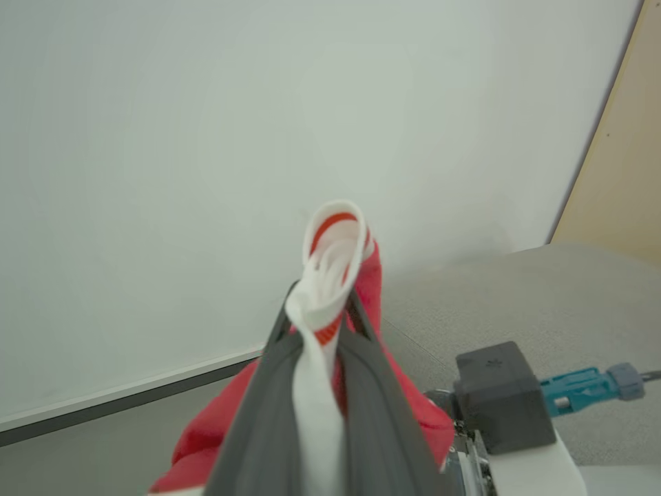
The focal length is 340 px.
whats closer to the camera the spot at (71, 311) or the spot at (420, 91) spot at (71, 311)
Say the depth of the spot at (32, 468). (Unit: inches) 22.3
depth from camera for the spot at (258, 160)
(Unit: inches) 27.1
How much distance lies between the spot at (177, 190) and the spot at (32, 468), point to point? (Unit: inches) 23.7
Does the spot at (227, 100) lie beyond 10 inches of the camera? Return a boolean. True
